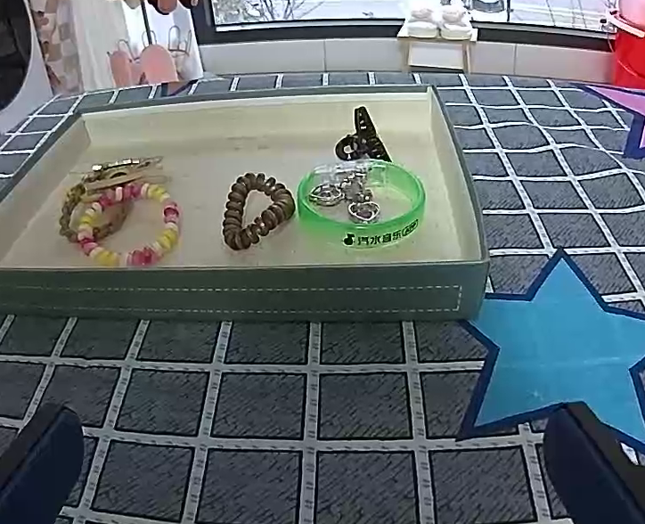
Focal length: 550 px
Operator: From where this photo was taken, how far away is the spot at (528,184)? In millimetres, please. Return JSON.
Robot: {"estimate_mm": 343}
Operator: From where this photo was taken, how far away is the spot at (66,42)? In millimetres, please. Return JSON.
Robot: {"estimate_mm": 1735}
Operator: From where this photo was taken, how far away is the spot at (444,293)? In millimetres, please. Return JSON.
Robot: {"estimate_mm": 241}
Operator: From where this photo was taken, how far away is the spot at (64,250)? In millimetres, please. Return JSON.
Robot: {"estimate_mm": 310}
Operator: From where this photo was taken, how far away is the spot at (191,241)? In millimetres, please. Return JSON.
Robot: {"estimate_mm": 308}
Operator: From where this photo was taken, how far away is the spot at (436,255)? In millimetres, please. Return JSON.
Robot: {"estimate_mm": 287}
